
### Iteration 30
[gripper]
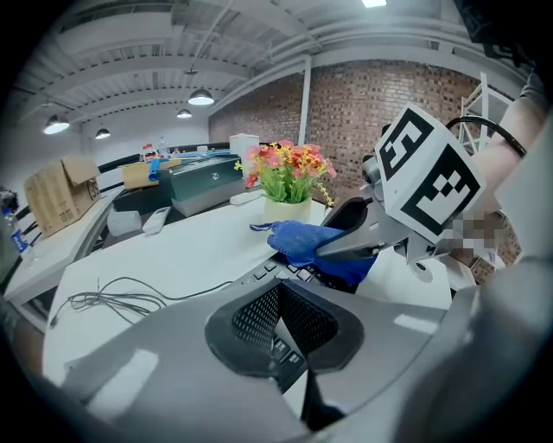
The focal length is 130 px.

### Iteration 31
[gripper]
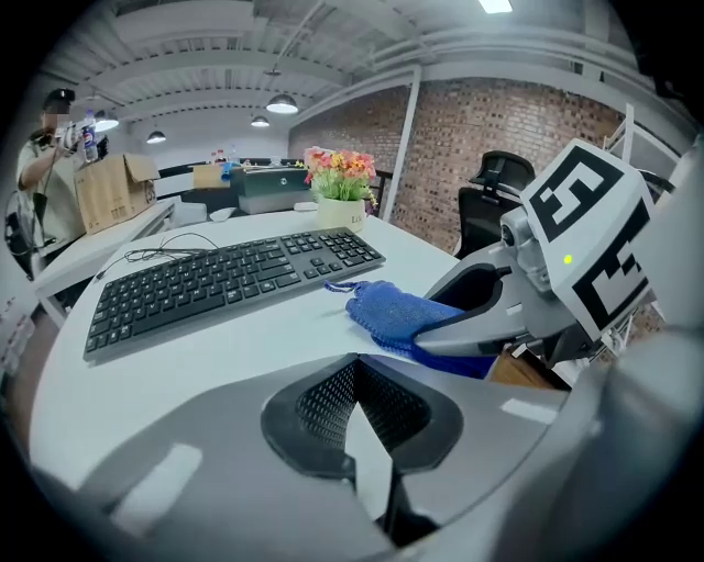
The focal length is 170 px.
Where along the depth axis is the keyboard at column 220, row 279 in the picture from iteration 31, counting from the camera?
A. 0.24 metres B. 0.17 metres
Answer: B
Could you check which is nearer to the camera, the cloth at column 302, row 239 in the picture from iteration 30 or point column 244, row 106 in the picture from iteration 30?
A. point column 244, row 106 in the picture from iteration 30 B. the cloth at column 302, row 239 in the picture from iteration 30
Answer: B
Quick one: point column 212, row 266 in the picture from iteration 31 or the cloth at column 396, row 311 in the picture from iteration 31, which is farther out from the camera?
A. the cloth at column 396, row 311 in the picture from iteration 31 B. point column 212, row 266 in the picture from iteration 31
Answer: B
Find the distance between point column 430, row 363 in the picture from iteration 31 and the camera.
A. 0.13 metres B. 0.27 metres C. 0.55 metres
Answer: A
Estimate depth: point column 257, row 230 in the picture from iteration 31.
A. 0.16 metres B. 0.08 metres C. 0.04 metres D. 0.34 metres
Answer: D
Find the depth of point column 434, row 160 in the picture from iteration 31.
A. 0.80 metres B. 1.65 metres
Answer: B
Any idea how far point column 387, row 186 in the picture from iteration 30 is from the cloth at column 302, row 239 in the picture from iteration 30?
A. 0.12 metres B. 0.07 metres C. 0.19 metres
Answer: A
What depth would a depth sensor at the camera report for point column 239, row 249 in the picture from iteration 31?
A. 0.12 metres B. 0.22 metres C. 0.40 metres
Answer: B
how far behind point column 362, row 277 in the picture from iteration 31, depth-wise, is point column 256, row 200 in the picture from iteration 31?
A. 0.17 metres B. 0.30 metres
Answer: A
